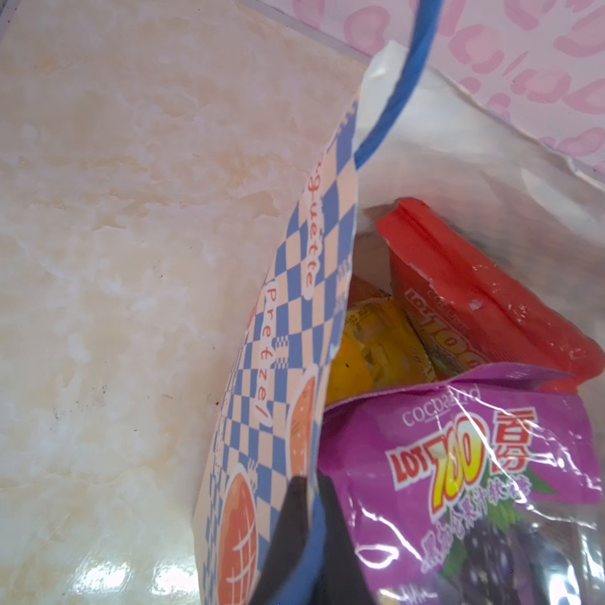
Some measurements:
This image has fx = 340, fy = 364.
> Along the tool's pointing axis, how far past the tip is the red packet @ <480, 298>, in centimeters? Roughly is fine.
That'd be 11cm.
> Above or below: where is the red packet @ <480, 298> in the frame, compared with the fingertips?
The red packet @ <480, 298> appears above the fingertips in the frame.
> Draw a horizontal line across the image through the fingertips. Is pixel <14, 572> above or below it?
Pixel <14, 572> appears below the fingertips in the image.
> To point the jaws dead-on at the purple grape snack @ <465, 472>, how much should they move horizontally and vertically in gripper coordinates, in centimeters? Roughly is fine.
Shift 6cm to the right and 3cm down.
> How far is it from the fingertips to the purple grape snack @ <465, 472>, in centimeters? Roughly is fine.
About 8cm.
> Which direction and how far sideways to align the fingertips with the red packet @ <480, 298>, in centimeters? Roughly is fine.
Probably 10cm to the right.
